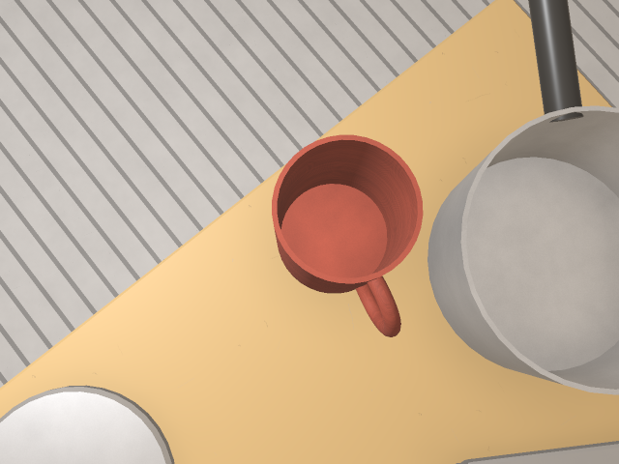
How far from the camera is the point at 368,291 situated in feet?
1.294

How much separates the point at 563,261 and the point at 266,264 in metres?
0.219

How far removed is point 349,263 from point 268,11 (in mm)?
840

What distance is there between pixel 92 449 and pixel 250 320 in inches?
5.31

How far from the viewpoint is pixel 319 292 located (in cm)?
42.3

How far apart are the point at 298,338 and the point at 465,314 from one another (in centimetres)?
12.2

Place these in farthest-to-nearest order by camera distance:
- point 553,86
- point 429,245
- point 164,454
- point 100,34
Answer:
point 100,34
point 429,245
point 164,454
point 553,86

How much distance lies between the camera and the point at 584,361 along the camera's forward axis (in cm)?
41.7

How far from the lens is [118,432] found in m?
0.391

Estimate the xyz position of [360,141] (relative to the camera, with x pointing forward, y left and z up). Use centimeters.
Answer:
(32.9, -2.9, 5.1)

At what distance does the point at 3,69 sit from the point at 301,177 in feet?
3.123

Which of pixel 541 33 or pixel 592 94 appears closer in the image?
pixel 541 33

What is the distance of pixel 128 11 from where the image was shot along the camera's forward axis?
1.114m

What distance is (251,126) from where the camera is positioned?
42.75 inches

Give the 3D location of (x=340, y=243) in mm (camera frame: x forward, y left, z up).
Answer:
(425, -23, -8)

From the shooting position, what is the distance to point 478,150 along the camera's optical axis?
44.4 centimetres

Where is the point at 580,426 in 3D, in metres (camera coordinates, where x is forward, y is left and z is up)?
(0.414, -0.194, -0.139)

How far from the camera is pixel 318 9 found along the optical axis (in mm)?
1126

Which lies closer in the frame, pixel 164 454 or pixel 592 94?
pixel 164 454

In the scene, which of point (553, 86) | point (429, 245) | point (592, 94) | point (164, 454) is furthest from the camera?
point (592, 94)

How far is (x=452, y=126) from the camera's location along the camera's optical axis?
44.6cm

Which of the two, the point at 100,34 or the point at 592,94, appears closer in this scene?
the point at 592,94

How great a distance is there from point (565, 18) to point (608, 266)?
18.6cm
